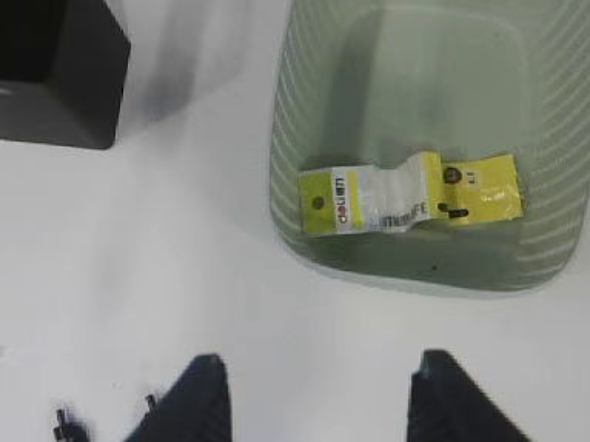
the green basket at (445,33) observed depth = 470 mm
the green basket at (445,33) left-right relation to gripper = right
